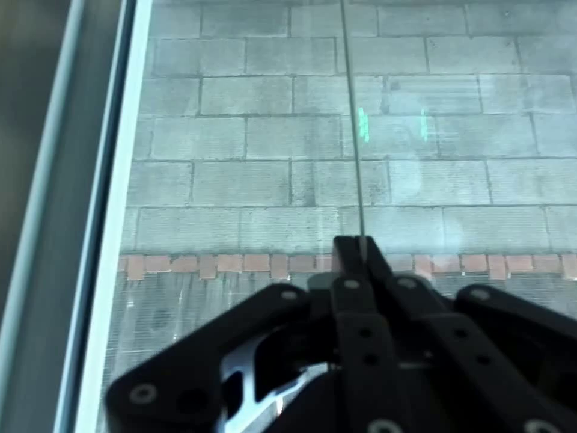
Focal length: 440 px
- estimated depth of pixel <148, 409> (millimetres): 80
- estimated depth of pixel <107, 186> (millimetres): 243
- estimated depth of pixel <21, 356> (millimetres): 192
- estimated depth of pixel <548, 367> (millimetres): 107
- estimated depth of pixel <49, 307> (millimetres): 201
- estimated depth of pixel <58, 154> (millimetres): 225
